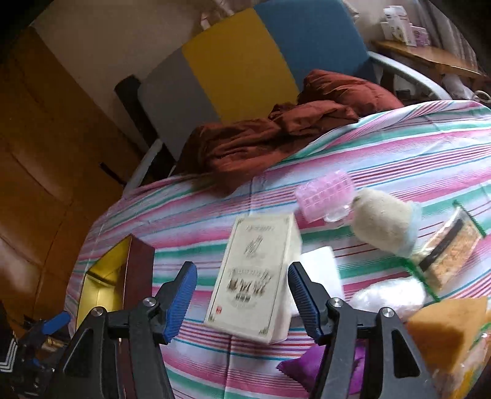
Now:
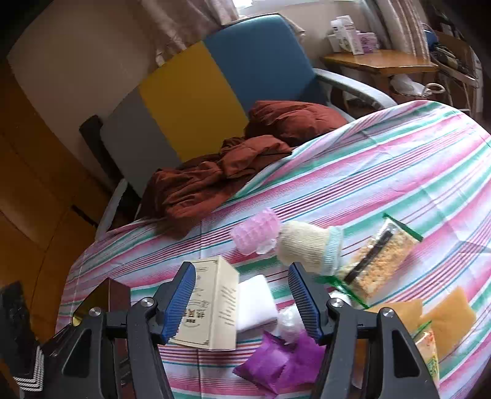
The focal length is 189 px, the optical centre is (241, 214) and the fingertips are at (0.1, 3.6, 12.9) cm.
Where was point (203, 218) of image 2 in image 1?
[255, 176]
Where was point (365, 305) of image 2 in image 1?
[437, 298]
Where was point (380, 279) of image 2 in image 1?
[452, 270]
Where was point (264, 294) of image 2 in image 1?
[330, 272]
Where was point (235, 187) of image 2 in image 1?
[295, 147]
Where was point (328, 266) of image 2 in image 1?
[410, 245]
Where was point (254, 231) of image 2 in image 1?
[323, 194]
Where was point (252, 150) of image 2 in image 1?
[316, 109]
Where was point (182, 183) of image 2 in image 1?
[234, 135]
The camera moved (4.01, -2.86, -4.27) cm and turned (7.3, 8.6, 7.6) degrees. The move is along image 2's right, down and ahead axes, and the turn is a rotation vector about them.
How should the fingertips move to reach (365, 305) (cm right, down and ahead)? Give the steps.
Same point in image 1: (437, 298)
Lens distortion: too large to triangulate
Depth ≈ 14.0 cm
Right of the camera ≈ 12.2 cm
Down from the camera ≈ 8.9 cm
Offset = (right, down, depth) - fingertips = (12.2, 8.9, 14.0) - (0.1, 3.6, 12.9) = (12.1, 5.3, 1.1) cm
Between the fingers? no
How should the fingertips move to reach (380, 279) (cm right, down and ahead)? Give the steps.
Same point in image 1: (452, 270)
Lens distortion: too large to triangulate
Depth ≈ 14.4 cm
Right of the camera ≈ 14.0 cm
Down from the camera ≈ 6.5 cm
Offset = (right, down, depth) - fingertips = (14.0, 6.5, 14.4) - (0.1, 3.6, 12.9) = (13.9, 2.9, 1.5) cm
Between the fingers? no
